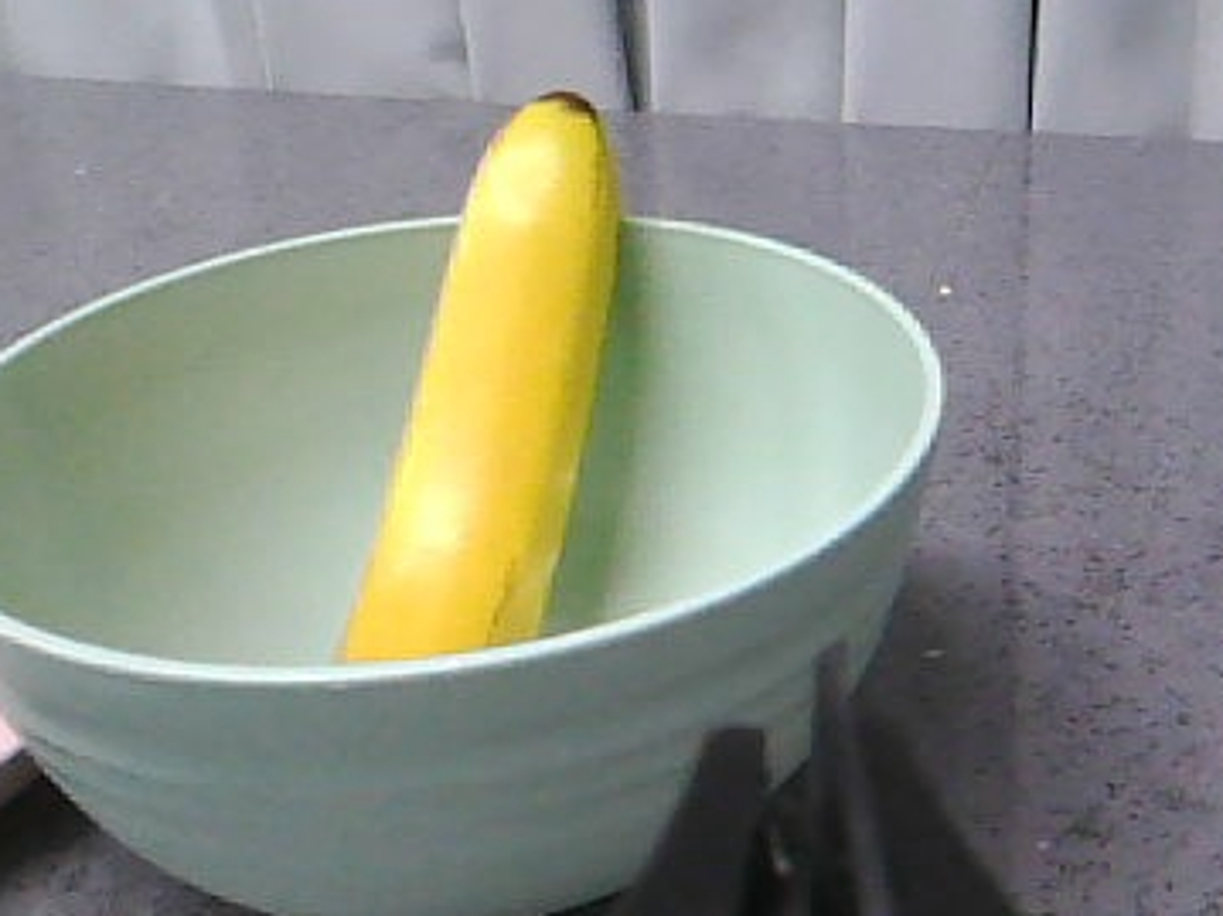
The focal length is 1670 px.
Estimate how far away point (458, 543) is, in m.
0.35
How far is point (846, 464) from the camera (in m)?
0.38
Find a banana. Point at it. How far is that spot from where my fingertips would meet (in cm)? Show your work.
Where the fingertips would meet: at (815, 849), depth ≈ 11.7 cm
Banana: at (495, 444), depth ≈ 36.5 cm
Forward = object depth − fingertip depth = 36.5 − 11.7 = 24.8 cm
Right of the fingertips ≈ -6.3 cm
Down from the fingertips ≈ -2.0 cm
Straight-line distance = √(forward² + right² + down²) = √(24.8² + (-6.3)² + (-2.0)²) = 25.7 cm
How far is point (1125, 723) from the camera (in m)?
0.39
